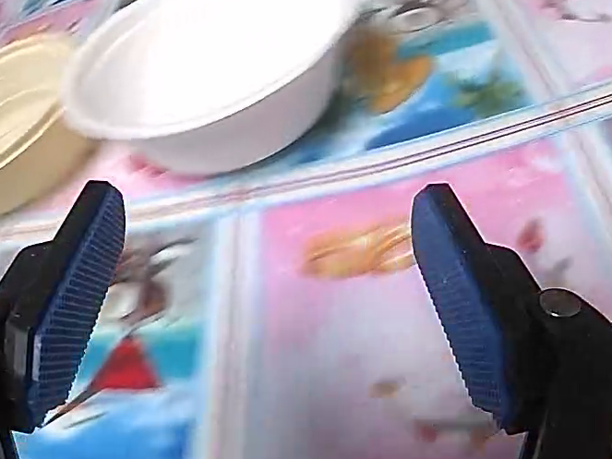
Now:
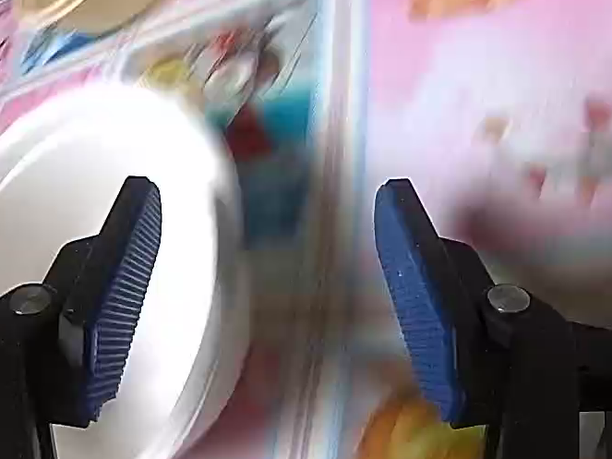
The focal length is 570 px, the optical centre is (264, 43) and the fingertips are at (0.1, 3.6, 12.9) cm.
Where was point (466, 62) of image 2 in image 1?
[360, 322]
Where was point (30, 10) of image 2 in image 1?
out of view
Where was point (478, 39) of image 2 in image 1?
[373, 300]
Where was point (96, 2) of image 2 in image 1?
out of view
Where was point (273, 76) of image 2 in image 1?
[159, 310]
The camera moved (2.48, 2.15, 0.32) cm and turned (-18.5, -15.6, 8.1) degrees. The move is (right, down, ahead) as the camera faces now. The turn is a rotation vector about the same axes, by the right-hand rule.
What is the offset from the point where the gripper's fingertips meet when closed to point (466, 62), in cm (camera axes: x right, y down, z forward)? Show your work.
Match in image 1: (360, 322)
Lens distortion: significant, but it mostly cancels in the depth
Corrected for the turn = (360, 322) rotated by (18.5, 15.6, -8.1) degrees = (541, 107)
Disparity in x = 541 - 466 = 75 px
Pixels from centre = 541 - 264 = 277 px
Depth = (focal length × move right - pixels from centre × move ahead) / disparity = (570 × 2.48 - 277 × 0.32) / 75 = (1413.6 - 88.64) / 75 = 1324.96 / 75 = 17.7 cm
Right of the camera ≈ 6.5 cm
Down from the camera ≈ 0.6 cm
From the fingertips = (right, down, depth) - fingertips = (6.5, 0.6, 17.7) - (0.1, 3.6, 12.9) = (6.4, -3.0, 4.8) cm
If I closed now, would that point be between the fingertips? no
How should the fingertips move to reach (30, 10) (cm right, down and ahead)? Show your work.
Match in image 1: out of view, so can't triangulate
Depth by eye ≈ 33.3 cm
Right of the camera ≈ -14.5 cm
Down from the camera ≈ -2.0 cm
From the fingertips = (right, down, depth) - fingertips = (-14.5, -2.0, 33.3) - (0.1, 3.6, 12.9) = (-14.6, -5.6, 20.4) cm
If I closed now, would that point be between the fingertips? no
